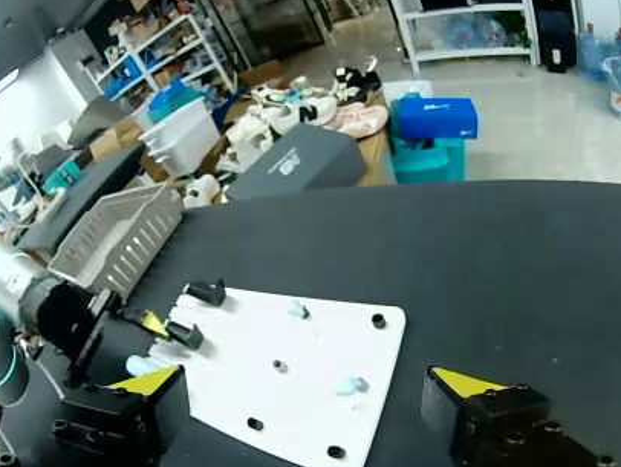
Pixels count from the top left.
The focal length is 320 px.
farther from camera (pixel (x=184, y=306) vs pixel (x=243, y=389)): pixel (x=184, y=306)
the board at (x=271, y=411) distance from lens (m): 0.26
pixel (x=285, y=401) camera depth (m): 0.26
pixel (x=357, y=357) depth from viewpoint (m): 0.26
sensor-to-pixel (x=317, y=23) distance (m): 4.61
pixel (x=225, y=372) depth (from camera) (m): 0.30
